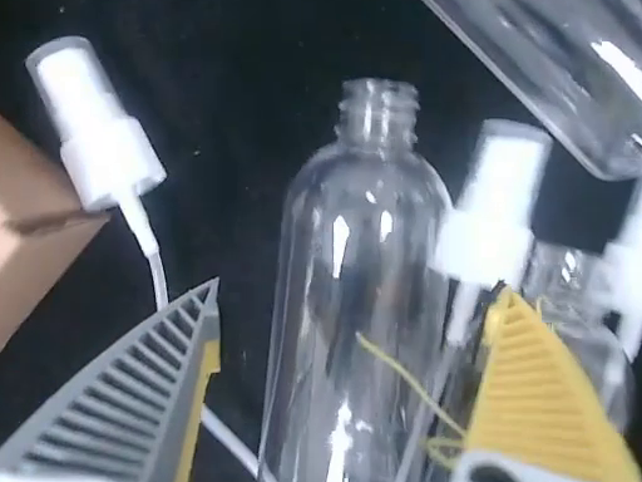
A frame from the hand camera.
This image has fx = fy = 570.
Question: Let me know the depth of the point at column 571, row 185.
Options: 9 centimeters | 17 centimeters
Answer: 17 centimeters

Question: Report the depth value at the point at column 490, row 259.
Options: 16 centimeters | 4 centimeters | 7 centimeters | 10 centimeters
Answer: 16 centimeters

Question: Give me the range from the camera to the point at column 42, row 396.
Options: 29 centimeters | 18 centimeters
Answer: 18 centimeters

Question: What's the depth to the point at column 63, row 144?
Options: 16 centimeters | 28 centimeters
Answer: 16 centimeters

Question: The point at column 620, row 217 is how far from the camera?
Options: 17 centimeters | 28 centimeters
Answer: 17 centimeters

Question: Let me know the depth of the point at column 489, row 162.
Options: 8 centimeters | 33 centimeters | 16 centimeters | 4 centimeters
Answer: 16 centimeters

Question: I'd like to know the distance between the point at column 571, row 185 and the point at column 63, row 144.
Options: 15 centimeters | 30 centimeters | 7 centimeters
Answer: 15 centimeters

